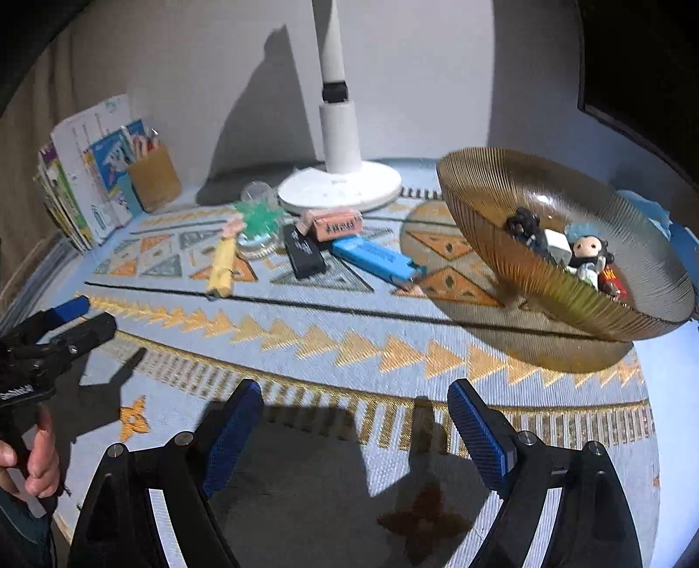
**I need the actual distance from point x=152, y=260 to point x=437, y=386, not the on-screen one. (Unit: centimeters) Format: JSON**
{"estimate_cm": 35.2}

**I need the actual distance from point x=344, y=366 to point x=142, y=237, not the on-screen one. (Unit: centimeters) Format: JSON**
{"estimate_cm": 41.7}

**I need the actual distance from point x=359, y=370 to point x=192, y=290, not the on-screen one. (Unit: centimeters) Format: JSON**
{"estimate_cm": 17.8}

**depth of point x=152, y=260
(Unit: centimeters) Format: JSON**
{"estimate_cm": 27.6}

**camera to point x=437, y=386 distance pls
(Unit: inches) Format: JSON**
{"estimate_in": 5.7}

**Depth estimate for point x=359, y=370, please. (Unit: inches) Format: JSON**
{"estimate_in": 6.2}

